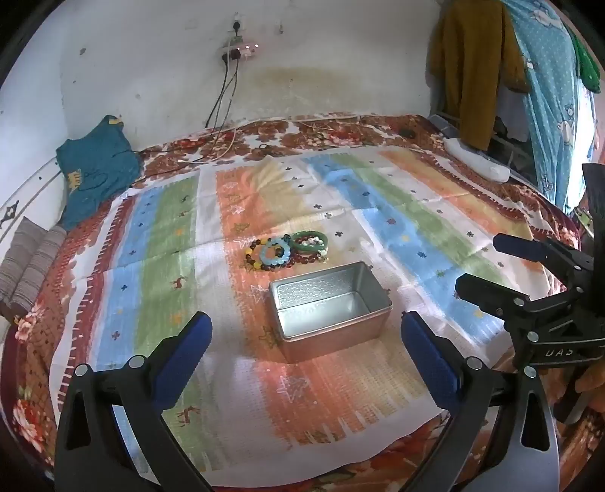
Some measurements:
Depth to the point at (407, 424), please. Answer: 187 millimetres
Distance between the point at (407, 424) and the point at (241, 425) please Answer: 187 millimetres
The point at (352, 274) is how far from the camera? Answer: 338 millimetres
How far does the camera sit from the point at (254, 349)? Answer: 286 millimetres
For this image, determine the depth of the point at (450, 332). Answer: 279 millimetres
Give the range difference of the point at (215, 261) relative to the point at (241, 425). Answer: 212 millimetres
